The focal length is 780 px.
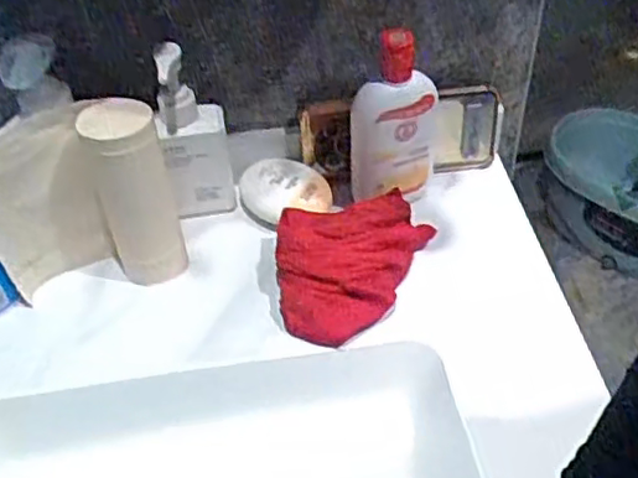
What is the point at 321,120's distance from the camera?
62.8cm

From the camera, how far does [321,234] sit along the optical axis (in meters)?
0.554

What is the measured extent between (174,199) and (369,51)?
185 mm

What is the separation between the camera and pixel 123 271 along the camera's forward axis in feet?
1.965

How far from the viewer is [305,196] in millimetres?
612

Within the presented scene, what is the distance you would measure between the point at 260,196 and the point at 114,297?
0.443 ft

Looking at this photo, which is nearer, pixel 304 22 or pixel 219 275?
pixel 304 22

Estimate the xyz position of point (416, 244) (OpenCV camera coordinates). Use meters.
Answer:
(0.074, 0.004, 0.580)

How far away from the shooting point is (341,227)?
56.0 centimetres

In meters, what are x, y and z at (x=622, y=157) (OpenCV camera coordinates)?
(0.641, -0.172, 1.606)

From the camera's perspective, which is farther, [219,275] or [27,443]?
[219,275]

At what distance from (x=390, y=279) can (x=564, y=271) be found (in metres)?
1.144

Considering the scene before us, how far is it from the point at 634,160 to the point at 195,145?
1260 millimetres

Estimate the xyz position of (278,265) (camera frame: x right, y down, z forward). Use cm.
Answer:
(-3.0, 1.9, 56.8)

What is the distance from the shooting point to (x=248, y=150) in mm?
638

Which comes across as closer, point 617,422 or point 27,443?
point 617,422

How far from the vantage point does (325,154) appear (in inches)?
25.42

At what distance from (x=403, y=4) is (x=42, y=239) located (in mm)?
307

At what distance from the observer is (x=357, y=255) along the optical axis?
555 mm

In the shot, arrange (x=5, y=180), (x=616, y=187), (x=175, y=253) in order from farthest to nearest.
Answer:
(x=616, y=187) > (x=175, y=253) > (x=5, y=180)

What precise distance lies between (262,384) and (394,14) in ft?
0.921

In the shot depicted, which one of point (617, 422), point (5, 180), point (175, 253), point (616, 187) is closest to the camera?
point (617, 422)

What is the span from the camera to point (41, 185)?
549 millimetres
